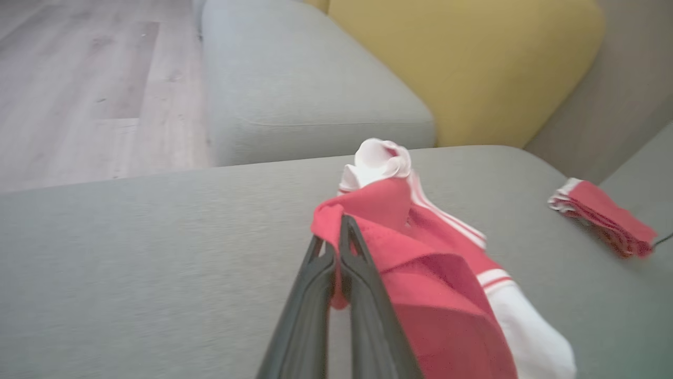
The distance from the camera to point column 275, row 213 is 30.6 centimetres.
Behind point column 371, row 99, at a greater camera distance, sits point column 71, row 73, by 42.8 centimetres.
The distance from the camera to point column 226, row 155 is 54.5 centimetres.
